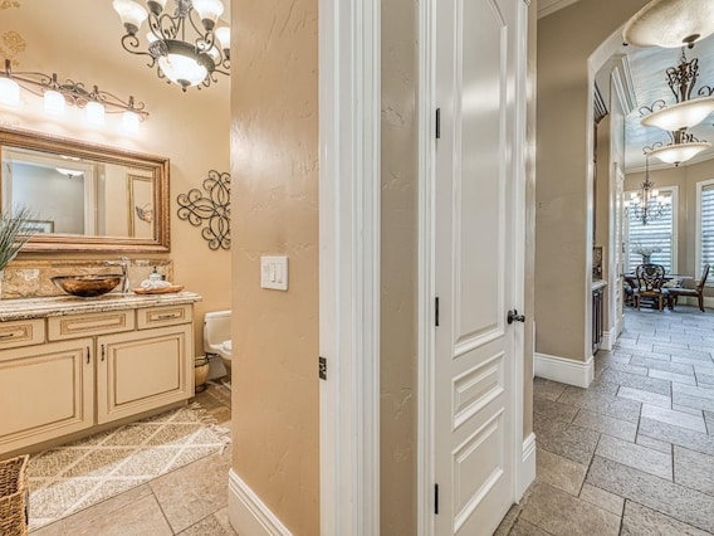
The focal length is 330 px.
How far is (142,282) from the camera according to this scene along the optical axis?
2.75 m

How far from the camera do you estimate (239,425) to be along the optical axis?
1.44 metres

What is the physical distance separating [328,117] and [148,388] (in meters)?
2.48

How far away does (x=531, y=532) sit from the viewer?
1491 mm

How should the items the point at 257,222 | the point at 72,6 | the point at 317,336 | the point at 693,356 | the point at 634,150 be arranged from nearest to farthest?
the point at 317,336 → the point at 257,222 → the point at 72,6 → the point at 693,356 → the point at 634,150

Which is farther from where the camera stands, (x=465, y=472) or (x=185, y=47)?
(x=185, y=47)

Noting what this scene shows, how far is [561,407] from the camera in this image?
274 cm

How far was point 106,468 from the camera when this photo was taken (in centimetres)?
185

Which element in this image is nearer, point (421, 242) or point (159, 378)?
point (421, 242)

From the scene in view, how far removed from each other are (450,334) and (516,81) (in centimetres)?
127

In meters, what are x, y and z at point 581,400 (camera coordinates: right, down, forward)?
(1.87, 1.12, 2.86)

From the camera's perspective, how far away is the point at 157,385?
2.43 m

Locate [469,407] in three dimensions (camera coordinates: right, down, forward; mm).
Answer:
(434, 544, 1308)

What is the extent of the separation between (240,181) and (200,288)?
2150 mm

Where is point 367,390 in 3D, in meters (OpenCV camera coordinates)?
(0.03, 0.33, 0.90)

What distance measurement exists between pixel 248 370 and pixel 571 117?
11.7 feet

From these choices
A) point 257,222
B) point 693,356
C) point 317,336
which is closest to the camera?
point 317,336

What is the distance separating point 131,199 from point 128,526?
7.78 feet

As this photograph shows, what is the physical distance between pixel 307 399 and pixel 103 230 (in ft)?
8.42

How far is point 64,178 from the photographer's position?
2.41 metres

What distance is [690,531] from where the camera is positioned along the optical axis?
5.02ft

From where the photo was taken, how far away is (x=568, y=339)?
3.23 metres

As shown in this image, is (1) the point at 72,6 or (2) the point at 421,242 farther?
(1) the point at 72,6
